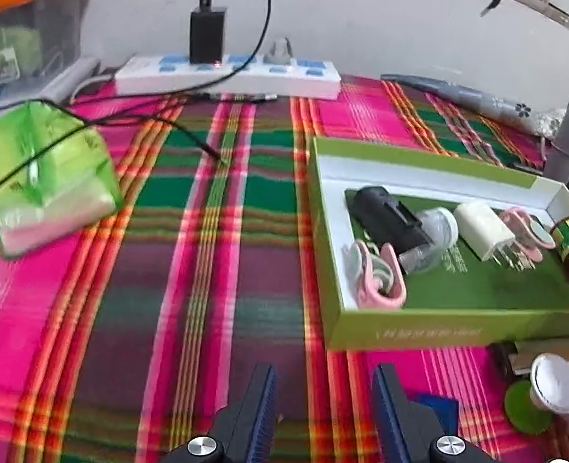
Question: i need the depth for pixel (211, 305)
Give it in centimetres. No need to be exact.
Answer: 19

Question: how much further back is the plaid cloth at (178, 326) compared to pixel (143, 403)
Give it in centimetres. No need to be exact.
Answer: 3

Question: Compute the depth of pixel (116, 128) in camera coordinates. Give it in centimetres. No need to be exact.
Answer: 32

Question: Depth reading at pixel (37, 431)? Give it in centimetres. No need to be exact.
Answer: 13

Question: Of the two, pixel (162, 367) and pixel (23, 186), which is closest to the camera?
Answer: pixel (162, 367)

